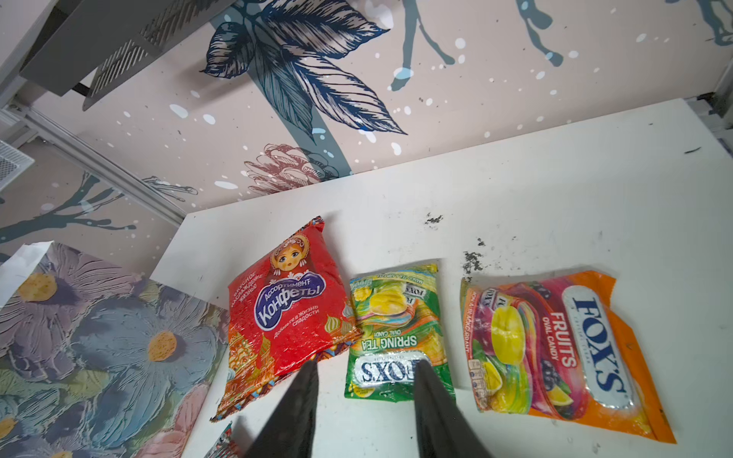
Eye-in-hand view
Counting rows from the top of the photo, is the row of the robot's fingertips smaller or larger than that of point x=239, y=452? smaller
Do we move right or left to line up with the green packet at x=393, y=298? right
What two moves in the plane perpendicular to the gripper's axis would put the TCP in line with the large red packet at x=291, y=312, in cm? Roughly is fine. 10 centimeters left, then 17 centimeters down
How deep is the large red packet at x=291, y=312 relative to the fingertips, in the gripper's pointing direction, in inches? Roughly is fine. roughly 8 inches
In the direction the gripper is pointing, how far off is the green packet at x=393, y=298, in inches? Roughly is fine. roughly 8 inches
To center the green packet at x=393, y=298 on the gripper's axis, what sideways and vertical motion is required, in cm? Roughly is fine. 4 centimeters right, then 14 centimeters down
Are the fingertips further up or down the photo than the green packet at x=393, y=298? down
